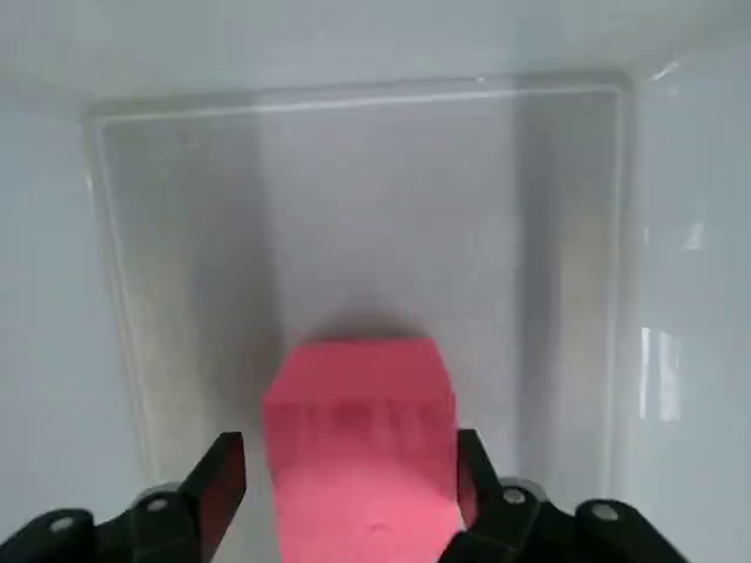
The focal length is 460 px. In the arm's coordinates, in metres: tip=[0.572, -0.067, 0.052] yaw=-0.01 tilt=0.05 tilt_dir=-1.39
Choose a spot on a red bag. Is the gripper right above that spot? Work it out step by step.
Red bag: at (358, 435)
Spot straight below the gripper: (352, 442)
Gap right in the picture: about 0.003 m
Gap up in the picture: about 0.016 m
Picture right, in the arm's axes = (cos(yaw), sin(yaw)) = (cos(-0.01), sin(-0.01)) = (1.000, -0.010)
Picture up, in the arm's axes = (-sin(yaw), cos(yaw)) = (0.010, 1.000)
Move = gap right * picture right + gap up * picture up = 0.003 * (1.000, -0.010) + 0.016 * (0.010, 1.000) = (0.003, 0.016) m
New position = tip + move = (0.572, -0.067) + (0.003, 0.016) = (0.575, -0.051) m
Length of the move = sqrt(0.003^2 + 0.016^2) = 0.016 m
Lined up (within 0.02 m)? 0.016 < 0.02, so yes
